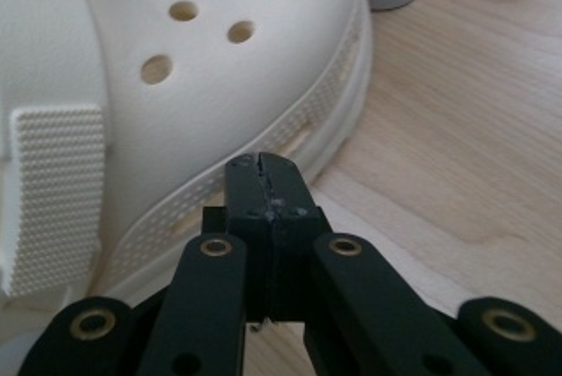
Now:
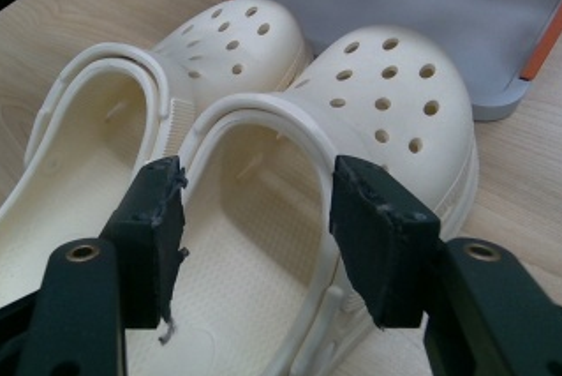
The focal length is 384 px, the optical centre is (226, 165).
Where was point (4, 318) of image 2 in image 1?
on the gripper
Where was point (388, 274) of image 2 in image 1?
on the gripper
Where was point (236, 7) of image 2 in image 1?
out of view
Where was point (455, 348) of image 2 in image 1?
on the gripper
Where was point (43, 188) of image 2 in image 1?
out of view
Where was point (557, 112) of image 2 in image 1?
[468, 2]
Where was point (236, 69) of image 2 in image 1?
out of view
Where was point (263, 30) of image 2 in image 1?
out of view
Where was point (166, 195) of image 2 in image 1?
on the gripper
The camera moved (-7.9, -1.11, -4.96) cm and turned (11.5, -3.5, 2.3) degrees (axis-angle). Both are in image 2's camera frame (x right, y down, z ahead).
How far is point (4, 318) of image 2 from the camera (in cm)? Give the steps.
In image 1: it moves with the camera, so can't triangulate
Estimated depth ≈ 6.3 cm
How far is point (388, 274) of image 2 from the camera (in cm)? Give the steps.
In image 1: it moves with the camera, so can't triangulate
Estimated depth ≈ 7.2 cm
